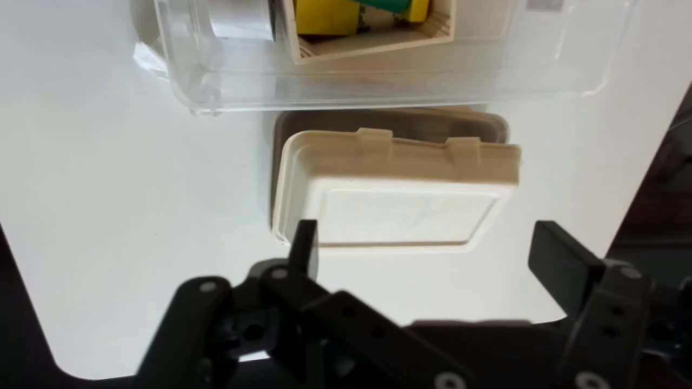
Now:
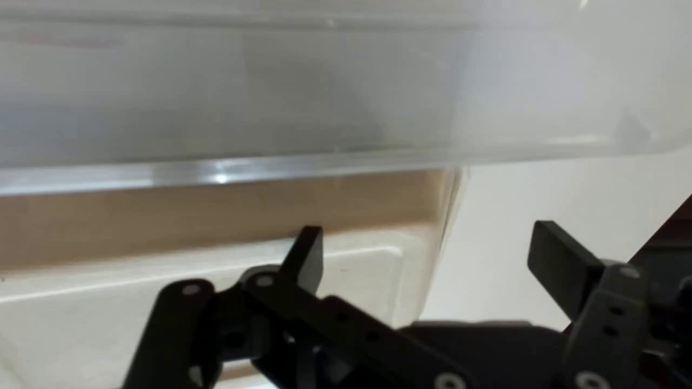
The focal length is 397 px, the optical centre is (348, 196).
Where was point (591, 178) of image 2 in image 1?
[589, 146]
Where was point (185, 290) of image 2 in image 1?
on the gripper
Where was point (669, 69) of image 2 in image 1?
[615, 80]
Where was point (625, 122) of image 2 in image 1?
[599, 110]
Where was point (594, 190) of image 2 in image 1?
[592, 154]
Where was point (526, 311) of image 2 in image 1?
hidden
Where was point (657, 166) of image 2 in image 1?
[627, 137]
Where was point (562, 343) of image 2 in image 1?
on the gripper
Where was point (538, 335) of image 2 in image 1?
on the gripper
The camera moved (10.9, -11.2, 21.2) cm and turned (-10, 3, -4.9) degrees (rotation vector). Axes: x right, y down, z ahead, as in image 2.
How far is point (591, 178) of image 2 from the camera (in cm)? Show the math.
Same point in image 1: (589, 146)
Lens distortion: small
Corrected for the turn = (589, 146) rotated by (10, -3, 4.9) degrees = (575, 96)
Parallax in y = 96 - 178 = -82 px
Pixels from centre = 96 - 196 = -100 px
Depth = (focal length * move down - pixels from centre * move ahead) / parallax = (397 * (-11.2) - (-100) * 21.2) / (-82) = (-4446.4 - (-2120)) / (-82) = -2326.4 / (-82) = 28.4 cm
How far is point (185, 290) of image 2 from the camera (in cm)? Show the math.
Same point in image 1: it moves with the camera, so can't triangulate
Depth by eye ~ 10.6 cm
